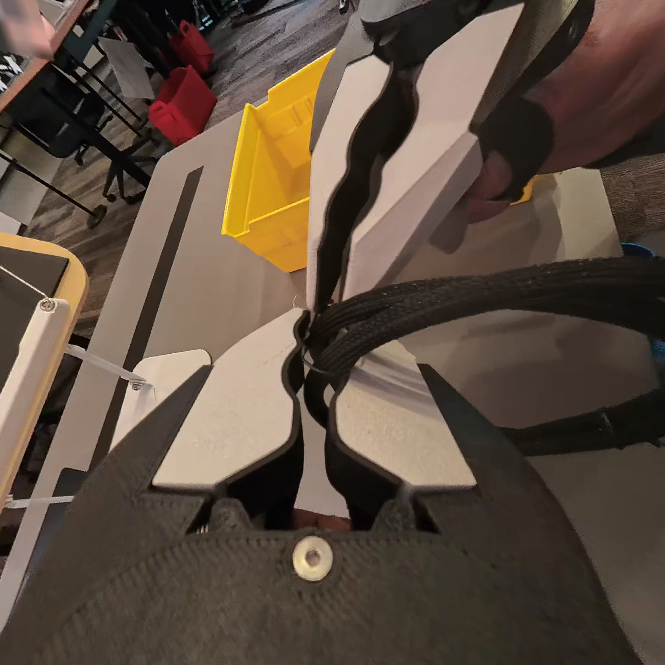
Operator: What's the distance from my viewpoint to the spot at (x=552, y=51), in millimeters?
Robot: 91 millimeters
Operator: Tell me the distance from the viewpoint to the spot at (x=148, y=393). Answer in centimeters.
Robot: 43.6 centimeters
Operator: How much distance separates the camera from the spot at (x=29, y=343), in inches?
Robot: 10.4 inches
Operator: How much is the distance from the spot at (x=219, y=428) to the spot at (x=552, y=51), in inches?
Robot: 5.2 inches
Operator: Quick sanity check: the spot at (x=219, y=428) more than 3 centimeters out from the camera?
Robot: yes
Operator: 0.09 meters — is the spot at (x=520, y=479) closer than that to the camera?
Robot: yes
